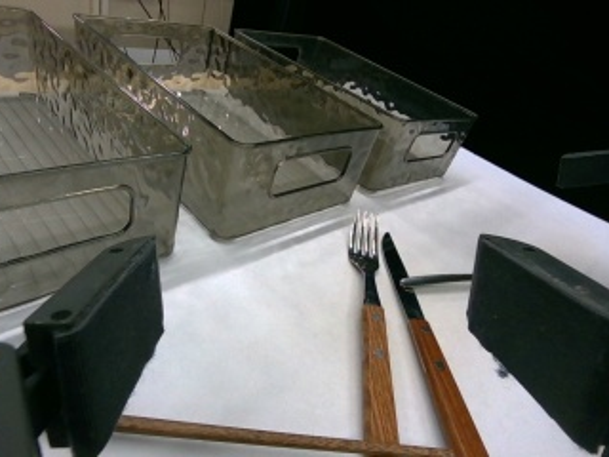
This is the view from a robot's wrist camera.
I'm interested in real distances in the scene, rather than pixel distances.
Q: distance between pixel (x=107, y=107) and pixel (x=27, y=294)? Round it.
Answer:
Estimated: 0.15 meters.
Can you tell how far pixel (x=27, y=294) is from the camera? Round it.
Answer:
I'd estimate 0.20 meters.
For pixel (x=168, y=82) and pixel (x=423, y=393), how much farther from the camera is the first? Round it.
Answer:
0.24 meters farther.
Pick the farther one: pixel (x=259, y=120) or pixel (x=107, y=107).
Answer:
Farther: pixel (x=259, y=120)
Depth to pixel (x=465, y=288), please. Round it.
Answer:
0.33 meters.
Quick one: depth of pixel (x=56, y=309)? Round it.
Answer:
It's 0.06 meters away.
